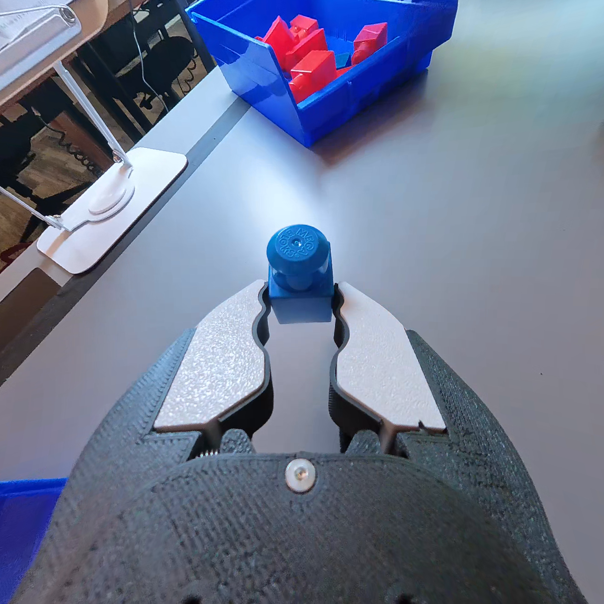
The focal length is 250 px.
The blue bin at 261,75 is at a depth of 28.0cm.
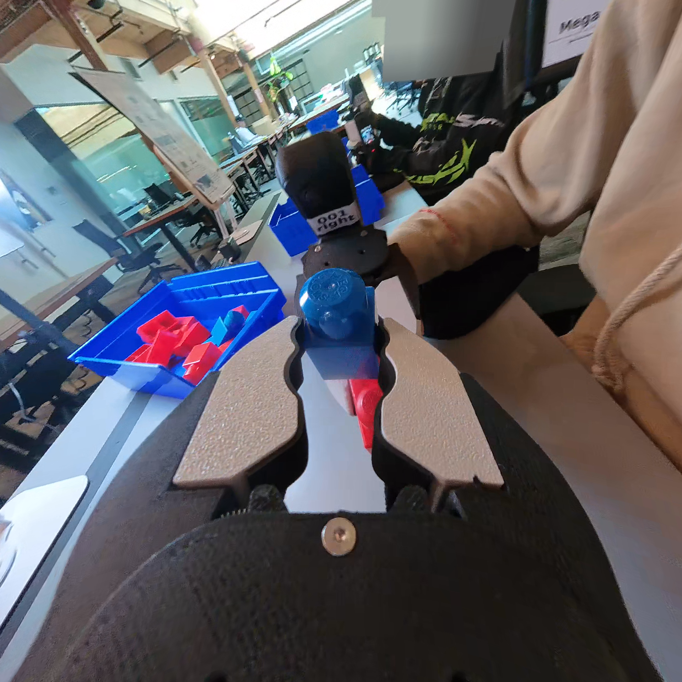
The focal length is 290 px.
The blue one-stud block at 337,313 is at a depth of 10.9cm.
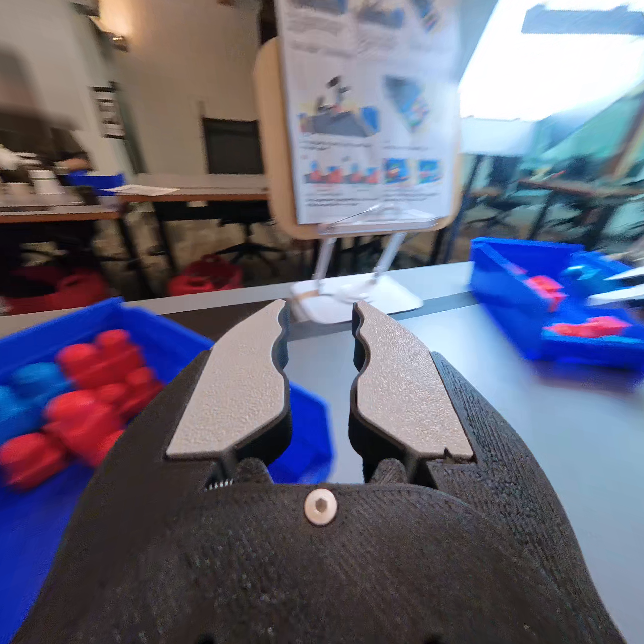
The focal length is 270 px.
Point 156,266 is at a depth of 239.4cm.
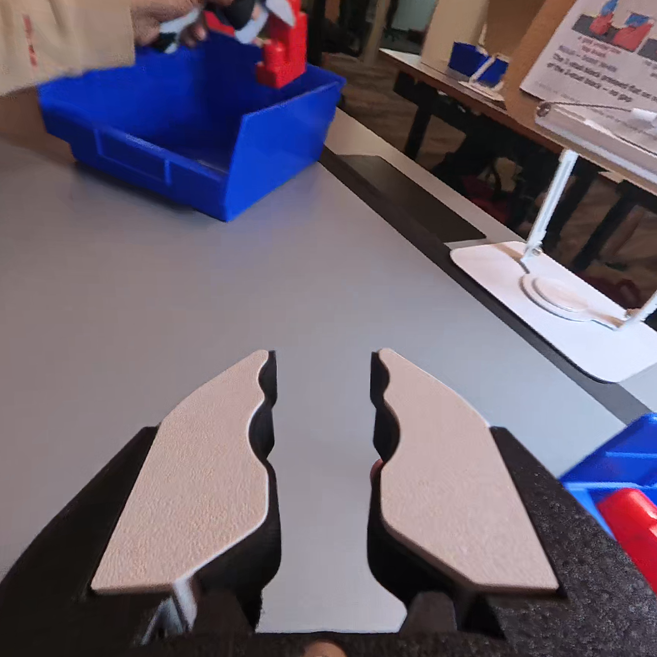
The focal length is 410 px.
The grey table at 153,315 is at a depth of 31.1cm.
